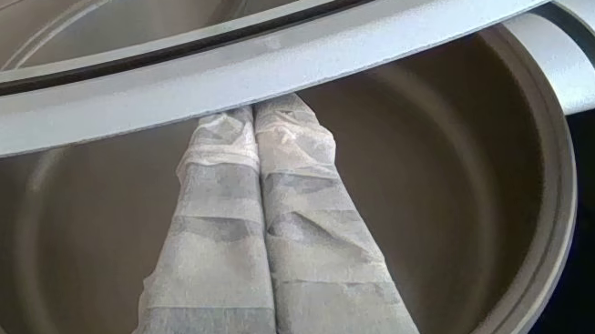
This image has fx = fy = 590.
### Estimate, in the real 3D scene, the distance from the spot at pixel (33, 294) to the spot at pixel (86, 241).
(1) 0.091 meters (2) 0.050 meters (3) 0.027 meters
(2) 0.050 meters

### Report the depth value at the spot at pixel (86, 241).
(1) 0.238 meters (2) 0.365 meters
(2) 0.365 meters

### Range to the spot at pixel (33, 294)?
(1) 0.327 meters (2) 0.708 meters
(1) 0.327 meters

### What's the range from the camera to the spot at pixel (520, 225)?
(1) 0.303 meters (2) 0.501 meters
(1) 0.303 meters

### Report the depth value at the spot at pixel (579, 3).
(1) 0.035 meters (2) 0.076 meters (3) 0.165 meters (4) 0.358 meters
(4) 0.358 meters

